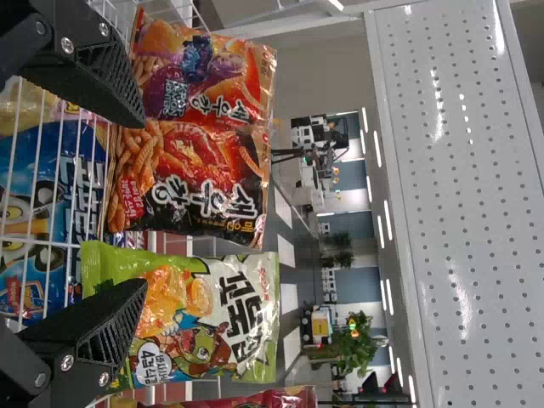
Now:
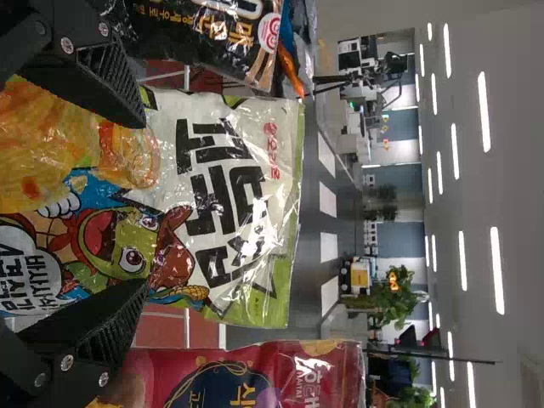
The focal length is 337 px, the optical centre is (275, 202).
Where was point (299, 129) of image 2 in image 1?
[277, 268]
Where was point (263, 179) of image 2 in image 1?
[260, 302]
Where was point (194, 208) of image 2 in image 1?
[229, 323]
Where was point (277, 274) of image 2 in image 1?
[268, 351]
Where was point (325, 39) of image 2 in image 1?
[279, 118]
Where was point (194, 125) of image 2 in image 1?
[227, 279]
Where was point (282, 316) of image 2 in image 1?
[272, 375]
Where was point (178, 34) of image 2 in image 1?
[214, 232]
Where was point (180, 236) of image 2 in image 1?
[224, 338]
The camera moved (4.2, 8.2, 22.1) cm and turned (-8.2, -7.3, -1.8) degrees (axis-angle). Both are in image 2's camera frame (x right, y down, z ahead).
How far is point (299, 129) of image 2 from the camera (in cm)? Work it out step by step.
In image 1: (277, 268)
Lens distortion: small
With the camera's turn undone = (277, 268) rotated by (8.2, 7.3, 1.8) degrees = (319, 220)
Disparity in y = 220 − 129 = 91 px
Pixels from centre = 220 − 202 = 18 px
Depth = (focal length × move down − pixels from centre × move ahead) ÷ disparity = (337 × 8.2 − 18 × 22.1) ÷ 91 = (2763.4 − 397.8) ÷ 91 = 2365.6 ÷ 91 = 26.0 cm
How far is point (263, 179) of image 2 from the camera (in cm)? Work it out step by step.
In image 1: (260, 302)
Lens distortion: small
With the camera's turn undone = (260, 302) rotated by (8.2, 7.3, 1.8) degrees = (301, 252)
Disparity in y = 252 − 179 = 73 px
Pixels from centre = 252 − 202 = 50 px
Depth = (focal length × move down − pixels from centre × move ahead) ÷ disparity = (337 × 8.2 − 50 × 22.1) ÷ 73 = (2763.4 − 1105) ÷ 73 = 1658.4 ÷ 73 = 22.7 cm
